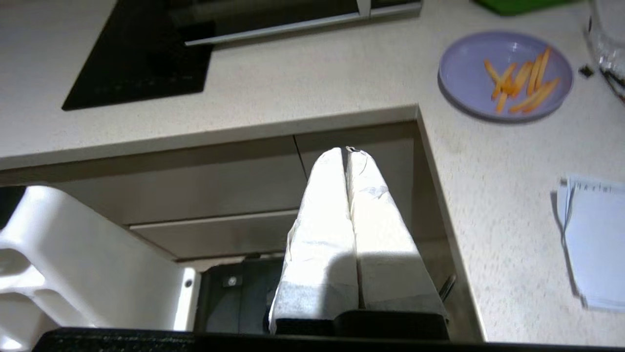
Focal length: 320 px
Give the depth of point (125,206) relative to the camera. around 83 centimetres
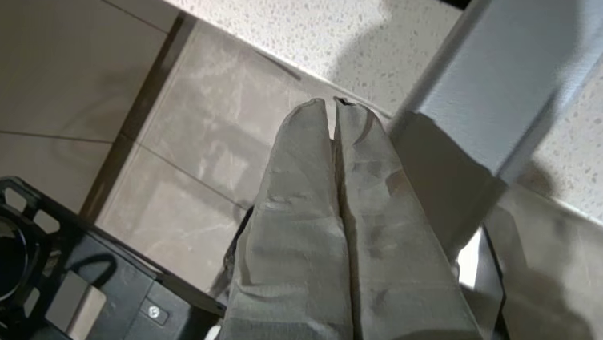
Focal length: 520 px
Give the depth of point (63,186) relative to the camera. around 120 centimetres
